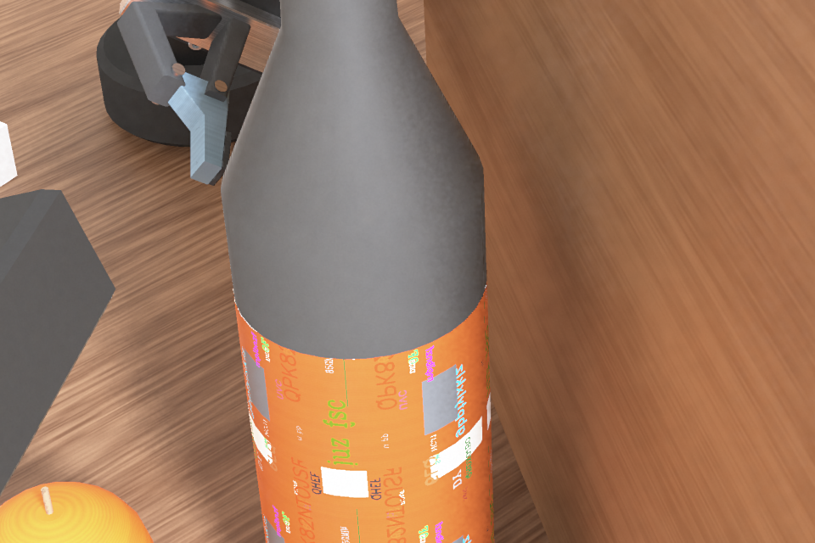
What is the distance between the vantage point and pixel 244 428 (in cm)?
74.2

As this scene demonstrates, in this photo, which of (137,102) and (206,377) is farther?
(137,102)

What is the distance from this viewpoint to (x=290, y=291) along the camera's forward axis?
1.730 feet

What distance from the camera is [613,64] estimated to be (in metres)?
0.495

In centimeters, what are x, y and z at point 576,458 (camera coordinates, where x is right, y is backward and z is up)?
(5.5, -61.9, -6.1)

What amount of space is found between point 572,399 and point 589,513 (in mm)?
38

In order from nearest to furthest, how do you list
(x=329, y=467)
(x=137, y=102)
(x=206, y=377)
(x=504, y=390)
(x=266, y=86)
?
(x=266, y=86) → (x=329, y=467) → (x=504, y=390) → (x=206, y=377) → (x=137, y=102)

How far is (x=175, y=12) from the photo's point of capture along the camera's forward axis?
61.9 cm

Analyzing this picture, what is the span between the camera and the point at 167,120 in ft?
2.936

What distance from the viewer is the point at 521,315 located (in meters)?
0.664

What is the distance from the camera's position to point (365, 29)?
0.500 meters

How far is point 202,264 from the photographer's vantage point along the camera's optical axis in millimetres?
831

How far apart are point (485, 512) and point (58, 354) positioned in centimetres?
31.7

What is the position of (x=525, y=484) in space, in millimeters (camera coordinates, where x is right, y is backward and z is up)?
(44, -709, -80)

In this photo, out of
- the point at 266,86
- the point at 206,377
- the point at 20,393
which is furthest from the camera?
the point at 206,377

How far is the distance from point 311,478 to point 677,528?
11.7 centimetres

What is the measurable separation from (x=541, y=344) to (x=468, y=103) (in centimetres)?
10.3

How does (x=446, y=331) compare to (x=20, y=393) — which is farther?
(x=446, y=331)

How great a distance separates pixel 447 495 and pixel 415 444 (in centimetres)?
2.8

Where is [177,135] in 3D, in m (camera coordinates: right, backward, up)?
(-0.109, -0.899, 0.065)

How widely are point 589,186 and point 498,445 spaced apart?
8.17 inches

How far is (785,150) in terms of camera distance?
0.383 meters
